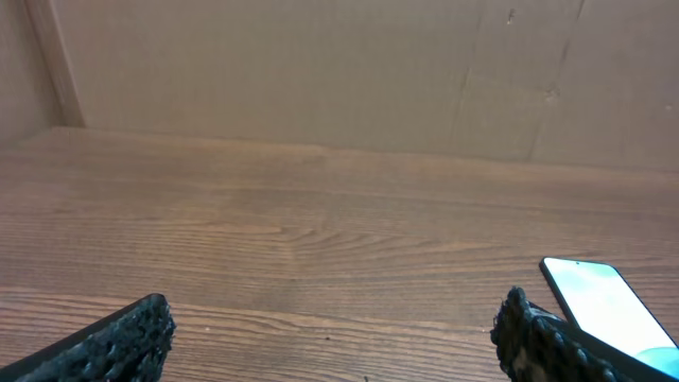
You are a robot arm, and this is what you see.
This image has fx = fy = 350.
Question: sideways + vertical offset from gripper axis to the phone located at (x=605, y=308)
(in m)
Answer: Go 0.245 m right and 0.163 m down.

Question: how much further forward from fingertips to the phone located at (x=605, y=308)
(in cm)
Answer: About 16.5 cm along the axis.

